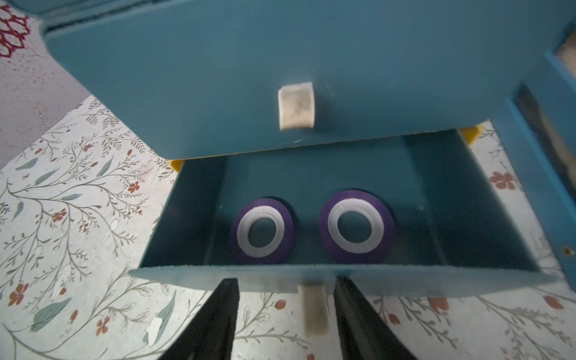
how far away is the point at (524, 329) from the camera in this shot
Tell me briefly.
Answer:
Approximately 11.8 cm.
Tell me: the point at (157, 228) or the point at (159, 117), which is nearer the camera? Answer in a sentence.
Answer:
It looks like the point at (159, 117) is nearer.
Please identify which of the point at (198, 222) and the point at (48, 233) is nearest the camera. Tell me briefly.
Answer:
Looks like the point at (198, 222).
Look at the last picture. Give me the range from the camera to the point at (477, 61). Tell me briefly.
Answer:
7.7 cm, roughly.
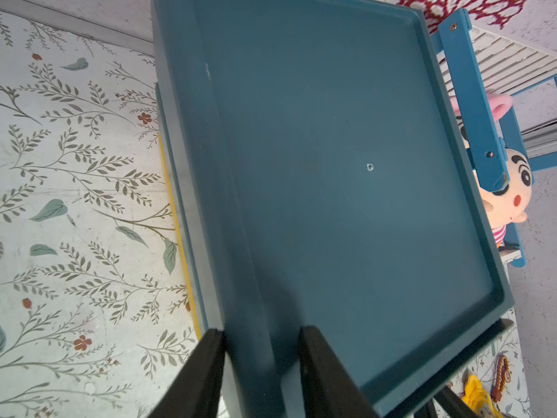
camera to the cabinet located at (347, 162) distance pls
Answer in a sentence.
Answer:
The depth is 12.0 cm.
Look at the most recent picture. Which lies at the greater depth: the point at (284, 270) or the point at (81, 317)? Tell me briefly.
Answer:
the point at (81, 317)
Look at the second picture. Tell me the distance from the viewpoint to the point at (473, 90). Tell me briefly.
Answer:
Roughly 23.5 cm from the viewpoint.
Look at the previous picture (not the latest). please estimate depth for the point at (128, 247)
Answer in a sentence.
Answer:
It's about 19.8 cm away.
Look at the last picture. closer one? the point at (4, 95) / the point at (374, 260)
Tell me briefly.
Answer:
The point at (374, 260), it seems.
